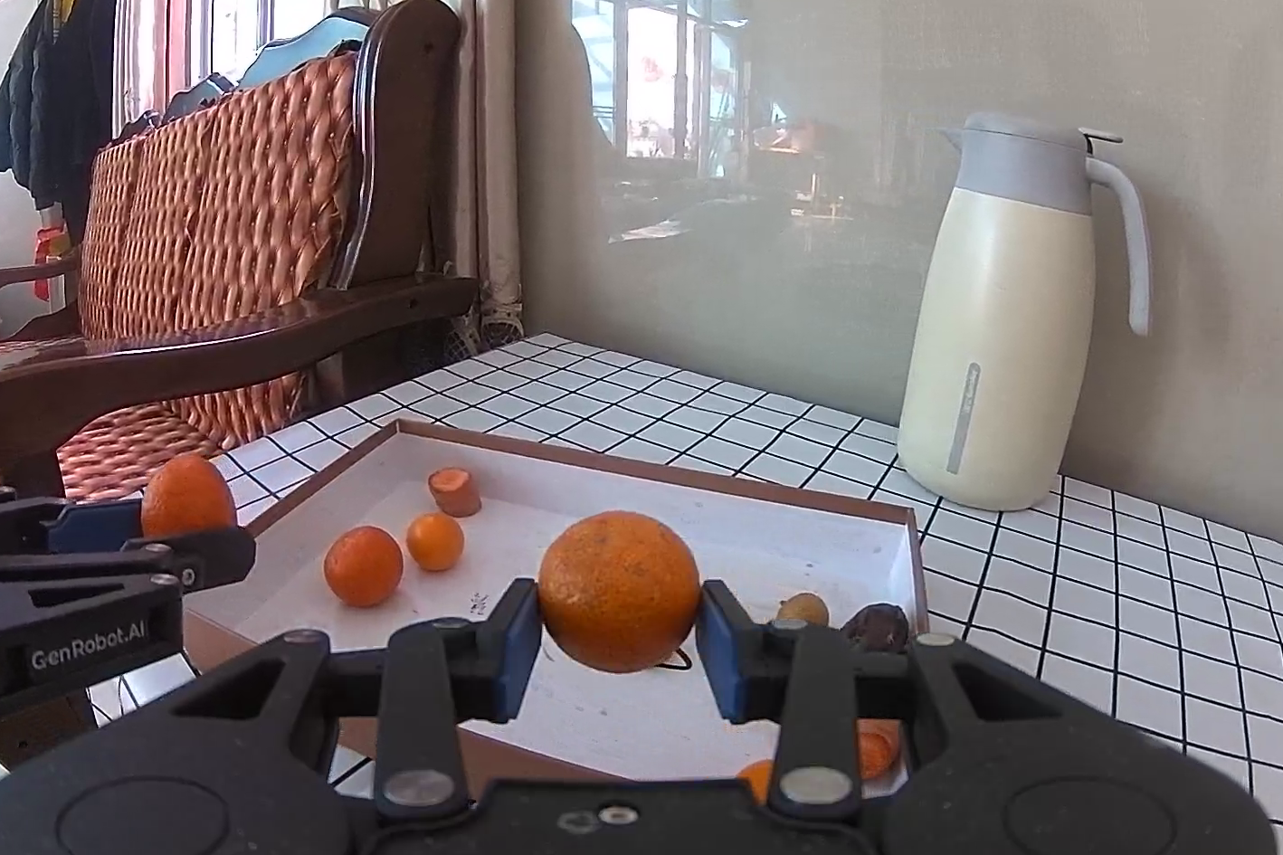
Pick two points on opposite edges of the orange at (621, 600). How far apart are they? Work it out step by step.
True size ≈ 3.4 cm
Edges: (604, 513), (635, 670)
Size in pixels = √((635 − 604)² + (670 − 513)²) = 160 px
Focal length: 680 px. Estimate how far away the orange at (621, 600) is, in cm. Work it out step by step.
Distance from the camera = focal length × true size / size in pixels = 680 × 3.4 / 160 = 14.4 cm
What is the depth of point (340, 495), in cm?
39.4
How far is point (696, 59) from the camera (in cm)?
60.1
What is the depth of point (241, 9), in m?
1.469
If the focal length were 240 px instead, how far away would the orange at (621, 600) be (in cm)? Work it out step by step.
Distance from the camera = focal length × true size / size in pixels = 240 × 3.4 / 160 = 5.1 cm
